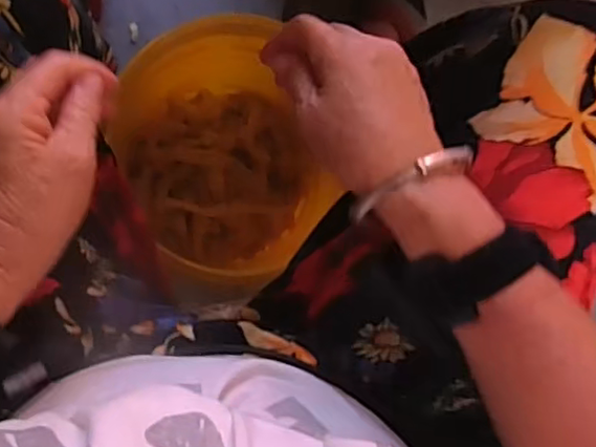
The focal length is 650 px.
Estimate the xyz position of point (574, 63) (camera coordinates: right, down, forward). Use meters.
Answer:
(0.164, -0.100, 0.431)

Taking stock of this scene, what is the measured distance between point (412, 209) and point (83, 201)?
16.7cm

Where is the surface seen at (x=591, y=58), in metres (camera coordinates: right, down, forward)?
(0.174, -0.103, 0.432)

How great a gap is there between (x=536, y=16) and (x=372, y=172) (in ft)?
0.635

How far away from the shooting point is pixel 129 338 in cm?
44.2

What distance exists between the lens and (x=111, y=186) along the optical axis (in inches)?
18.31

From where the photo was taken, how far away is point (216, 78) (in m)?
0.829

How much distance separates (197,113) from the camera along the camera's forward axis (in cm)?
80.1

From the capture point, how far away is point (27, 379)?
1.173ft

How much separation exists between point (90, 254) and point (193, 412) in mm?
178

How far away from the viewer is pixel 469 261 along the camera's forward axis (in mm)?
338

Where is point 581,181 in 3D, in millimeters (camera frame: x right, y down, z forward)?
(165, -28, 433)

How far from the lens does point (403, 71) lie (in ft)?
1.223

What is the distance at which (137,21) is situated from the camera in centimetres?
86.1

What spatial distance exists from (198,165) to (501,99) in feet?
1.325

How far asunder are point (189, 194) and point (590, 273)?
1.445 ft

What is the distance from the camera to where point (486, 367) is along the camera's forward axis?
35.4 cm
